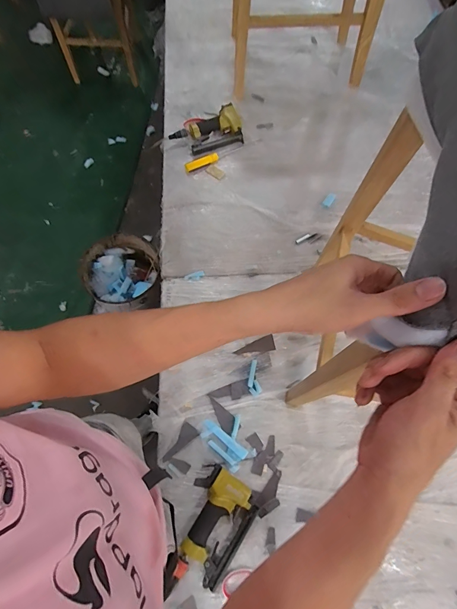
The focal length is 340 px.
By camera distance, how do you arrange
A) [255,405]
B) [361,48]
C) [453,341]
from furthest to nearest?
[361,48], [255,405], [453,341]

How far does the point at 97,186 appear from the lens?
5.810 feet

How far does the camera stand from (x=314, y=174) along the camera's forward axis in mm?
1077

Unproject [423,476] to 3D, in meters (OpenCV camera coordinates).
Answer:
(0.137, 0.121, 0.237)

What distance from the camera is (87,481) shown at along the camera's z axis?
30.0 cm

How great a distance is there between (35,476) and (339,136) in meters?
1.242

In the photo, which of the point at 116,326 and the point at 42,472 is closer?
the point at 42,472

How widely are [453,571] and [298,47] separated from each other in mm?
1740

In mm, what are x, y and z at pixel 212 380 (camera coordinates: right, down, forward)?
(-38, 185, 821)

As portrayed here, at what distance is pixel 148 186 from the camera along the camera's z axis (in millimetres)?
1738

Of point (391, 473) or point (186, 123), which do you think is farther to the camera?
point (186, 123)

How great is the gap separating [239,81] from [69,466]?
4.073 feet

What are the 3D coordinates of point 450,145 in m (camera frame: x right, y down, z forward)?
(0.187, -0.134, 0.283)

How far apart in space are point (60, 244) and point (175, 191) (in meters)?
0.867

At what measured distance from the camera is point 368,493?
0.256 meters

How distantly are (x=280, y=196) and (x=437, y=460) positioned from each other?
92.0 cm

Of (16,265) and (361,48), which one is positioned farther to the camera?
(16,265)

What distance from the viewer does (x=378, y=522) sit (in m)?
0.247

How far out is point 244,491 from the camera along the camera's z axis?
70.7 centimetres

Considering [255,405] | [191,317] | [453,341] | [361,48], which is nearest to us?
[453,341]

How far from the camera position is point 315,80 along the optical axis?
120.2cm

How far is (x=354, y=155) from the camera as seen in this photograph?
1090 mm

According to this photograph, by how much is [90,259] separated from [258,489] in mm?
977
